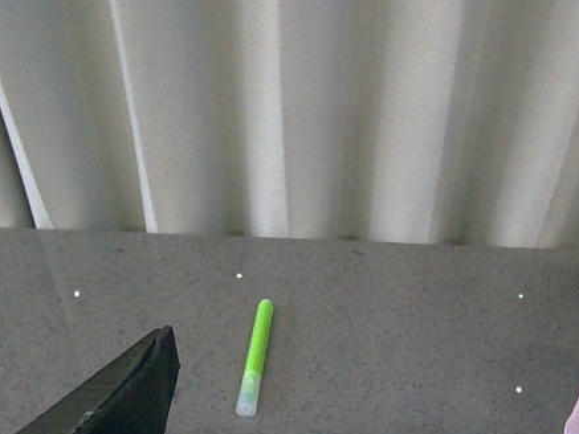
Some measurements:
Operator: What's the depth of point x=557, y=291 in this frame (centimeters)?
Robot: I'd say 56.0 centimeters.
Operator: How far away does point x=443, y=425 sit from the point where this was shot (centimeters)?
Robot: Around 41.2 centimeters.
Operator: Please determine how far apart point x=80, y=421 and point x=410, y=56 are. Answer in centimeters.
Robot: Roughly 52.5 centimeters in a straight line.
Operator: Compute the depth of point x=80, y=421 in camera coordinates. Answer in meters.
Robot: Approximately 0.074 meters.
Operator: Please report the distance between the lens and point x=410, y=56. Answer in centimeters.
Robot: Close to 53.8 centimeters.
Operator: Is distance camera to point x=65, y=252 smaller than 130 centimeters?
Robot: yes
